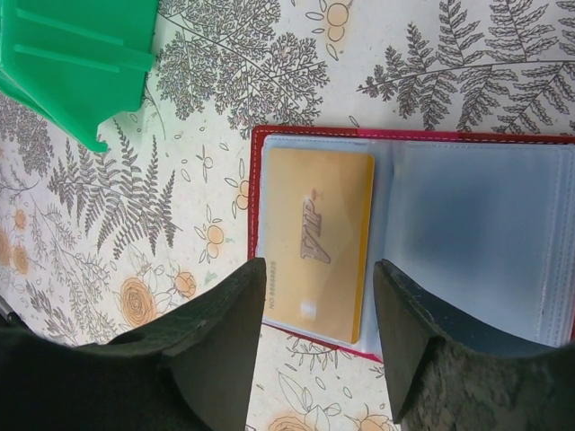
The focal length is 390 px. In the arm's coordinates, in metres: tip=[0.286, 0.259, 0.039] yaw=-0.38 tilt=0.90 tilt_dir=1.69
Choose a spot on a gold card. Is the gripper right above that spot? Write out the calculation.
Gold card: pixel (318, 181)
Going straight down, the gripper lands at: (349, 255)
Gap right in the image ≈ -0.015 m
Gap up in the image ≈ 0.032 m
Image right, in the arm's axes = (cos(yaw), sin(yaw)) = (cos(-0.38), sin(-0.38)) = (0.929, -0.371)
Image up, in the arm's axes = (-sin(yaw), cos(yaw)) = (0.371, 0.929)
Move = gap right × image right + gap up × image up = -0.015 × (0.929, -0.371) + 0.032 × (0.371, 0.929) = (-0.002, 0.035) m
Target = tip + move = (0.286, 0.259) + (-0.002, 0.035) = (0.284, 0.294) m
Length of the move = √((-0.002)² + 0.035²) = 0.035 m
Lined up (within 0.02 m)? 0.035 ≥ 0.02, so no
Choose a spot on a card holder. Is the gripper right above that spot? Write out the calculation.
Card holder: pixel (402, 159)
Going straight down, the gripper lands at: (349, 255)
Gap right in the image ≈ 0.024 m
Gap up in the image ≈ 0.041 m
Image right, in the arm's axes = (cos(yaw), sin(yaw)) = (cos(-0.38), sin(-0.38)) = (0.929, -0.371)
Image up, in the arm's axes = (-sin(yaw), cos(yaw)) = (0.371, 0.929)
Move = gap right × image right + gap up × image up = 0.024 × (0.929, -0.371) + 0.041 × (0.371, 0.929) = (0.038, 0.029) m
Target = tip + move = (0.286, 0.259) + (0.038, 0.029) = (0.324, 0.288) m
Length of the move = √(0.038² + 0.029²) = 0.048 m
Lined up (within 0.02 m)? 0.048 ≥ 0.02, so no
